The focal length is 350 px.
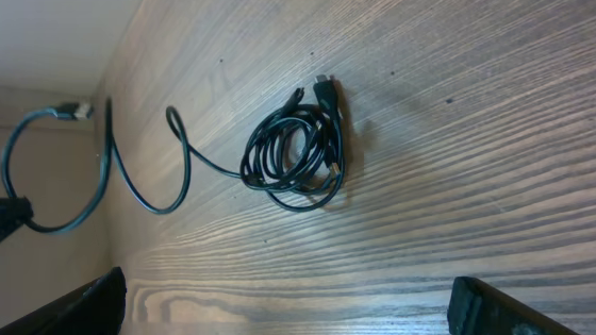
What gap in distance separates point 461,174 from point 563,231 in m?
0.074

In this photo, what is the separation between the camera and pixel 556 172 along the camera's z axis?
0.229 m

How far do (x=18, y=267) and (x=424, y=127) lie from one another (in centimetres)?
93.7

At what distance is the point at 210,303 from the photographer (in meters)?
0.548

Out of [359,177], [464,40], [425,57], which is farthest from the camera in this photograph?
[359,177]

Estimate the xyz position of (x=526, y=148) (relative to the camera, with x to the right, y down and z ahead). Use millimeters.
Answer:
(158, -13, 240)

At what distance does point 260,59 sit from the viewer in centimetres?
44.3

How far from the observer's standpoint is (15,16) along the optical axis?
682 mm

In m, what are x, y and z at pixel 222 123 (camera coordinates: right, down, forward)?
(-0.111, -0.065, 0.510)

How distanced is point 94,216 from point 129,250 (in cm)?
19.7

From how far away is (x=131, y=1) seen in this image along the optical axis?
2.358ft

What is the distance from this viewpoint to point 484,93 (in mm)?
258

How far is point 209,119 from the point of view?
0.537 metres

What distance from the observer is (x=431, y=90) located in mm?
286

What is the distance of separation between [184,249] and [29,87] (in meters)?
0.695

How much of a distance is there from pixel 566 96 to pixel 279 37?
29.7 cm

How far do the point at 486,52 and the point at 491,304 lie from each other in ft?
0.762

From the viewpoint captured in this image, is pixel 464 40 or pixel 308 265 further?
pixel 308 265

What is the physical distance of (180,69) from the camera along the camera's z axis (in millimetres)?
601

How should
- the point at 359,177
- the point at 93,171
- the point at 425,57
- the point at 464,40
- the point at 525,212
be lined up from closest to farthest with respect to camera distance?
the point at 525,212
the point at 464,40
the point at 425,57
the point at 359,177
the point at 93,171

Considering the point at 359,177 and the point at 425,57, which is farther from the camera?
the point at 359,177

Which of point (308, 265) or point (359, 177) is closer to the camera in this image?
point (359, 177)

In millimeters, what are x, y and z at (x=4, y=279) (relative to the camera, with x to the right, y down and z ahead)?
(-661, 252, 760)
